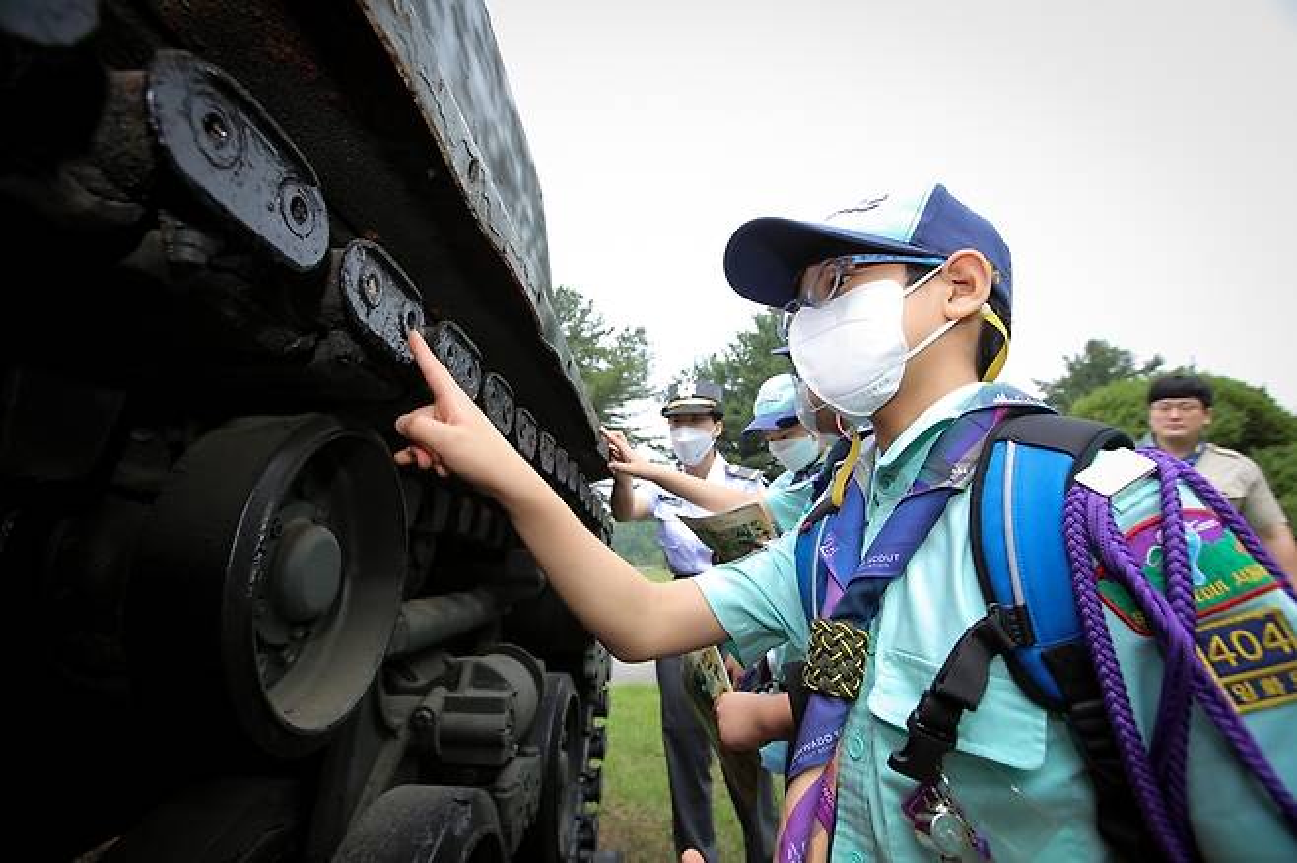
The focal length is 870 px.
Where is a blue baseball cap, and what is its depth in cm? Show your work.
Location: (862, 233)
Opposite edges: (726, 257), (994, 227)
Size in pixels = √((994 − 726)² + (257 − 227)²) = 270 px
Actual size ≈ 24.8 cm
Distance = focal length × actual size / size in pixels = 870 × 24.8 / 270 = 79.9 cm
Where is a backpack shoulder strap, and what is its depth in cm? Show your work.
Location: (1031, 615)
Opposite edges: (1020, 418), (1118, 856)
Size in pixels = √((1118 − 1020)² + (856 − 418)²) = 449 px
Actual size ≈ 30.5 cm
Distance = focal length × actual size / size in pixels = 870 × 30.5 / 449 = 59.1 cm
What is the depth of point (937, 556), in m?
0.68
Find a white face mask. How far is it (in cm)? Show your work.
Location: (856, 347)
Opposite edges: (815, 393), (933, 270)
Size in pixels = √((933 − 815)² + (393 − 270)²) = 170 px
Actual size ≈ 15.5 cm
Distance = focal length × actual size / size in pixels = 870 × 15.5 / 170 = 79.3 cm
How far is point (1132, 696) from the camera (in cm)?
56.3
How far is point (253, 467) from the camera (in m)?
0.64
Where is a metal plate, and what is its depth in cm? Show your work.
Location: (237, 158)
Opposite edges: (154, 56), (322, 259)
Size in pixels = √((322 − 154)² + (259 − 56)²) = 264 px
Actual size ≈ 15.1 cm
Distance = focal length × actual size / size in pixels = 870 × 15.1 / 264 = 49.8 cm
